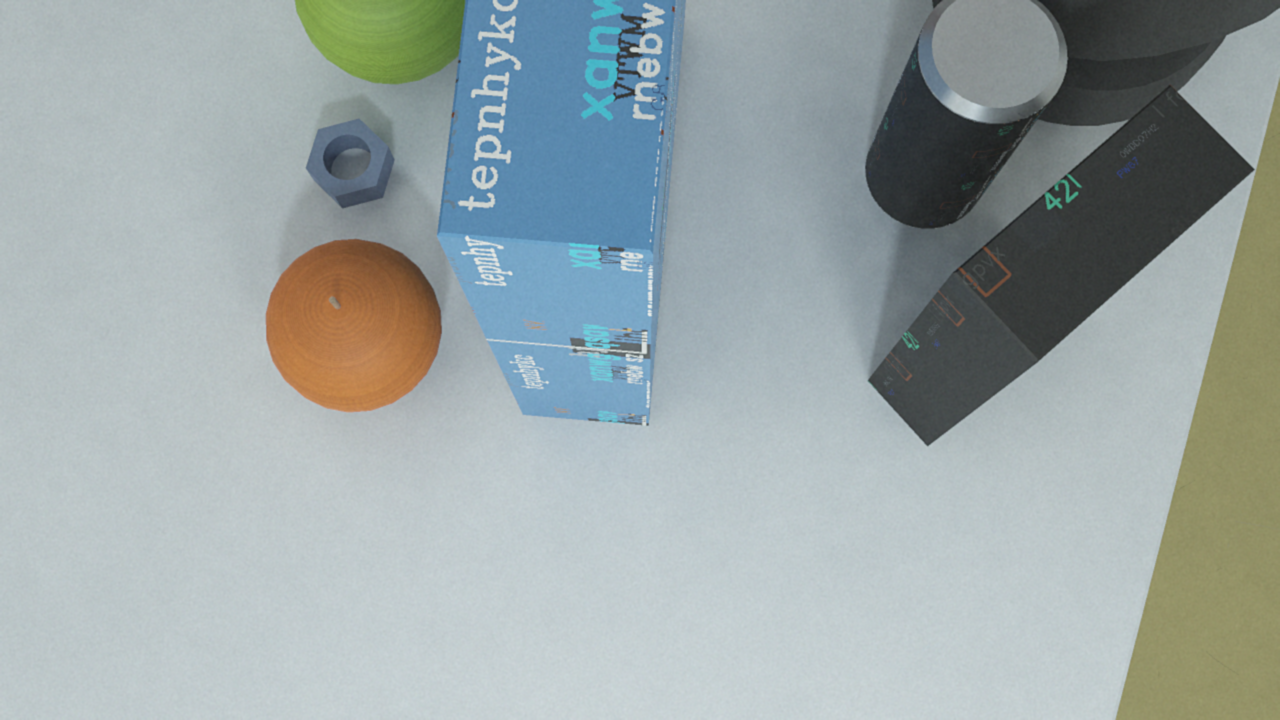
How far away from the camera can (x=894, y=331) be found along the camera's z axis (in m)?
0.623

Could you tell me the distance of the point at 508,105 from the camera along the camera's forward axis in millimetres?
365

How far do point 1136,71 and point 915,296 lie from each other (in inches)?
5.23

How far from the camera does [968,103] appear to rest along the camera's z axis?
0.503 meters

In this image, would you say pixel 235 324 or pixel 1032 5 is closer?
pixel 1032 5

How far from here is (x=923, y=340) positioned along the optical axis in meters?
0.517

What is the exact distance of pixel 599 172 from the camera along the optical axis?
0.361 m

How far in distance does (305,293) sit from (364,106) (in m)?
0.122

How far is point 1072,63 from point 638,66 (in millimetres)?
311

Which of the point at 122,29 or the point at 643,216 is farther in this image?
the point at 122,29

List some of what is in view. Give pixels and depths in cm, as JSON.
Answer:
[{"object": "can", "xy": [963, 107], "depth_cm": 50.5}]

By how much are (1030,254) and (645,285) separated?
136 mm

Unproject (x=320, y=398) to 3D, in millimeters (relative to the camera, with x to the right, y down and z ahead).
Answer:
(-128, 15, 573)

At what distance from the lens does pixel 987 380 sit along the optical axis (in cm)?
49.0

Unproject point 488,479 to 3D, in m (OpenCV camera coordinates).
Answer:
(-0.065, 0.051, 0.610)

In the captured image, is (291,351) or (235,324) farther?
(235,324)

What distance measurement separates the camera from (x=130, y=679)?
0.593 metres

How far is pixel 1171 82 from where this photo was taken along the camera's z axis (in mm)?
612
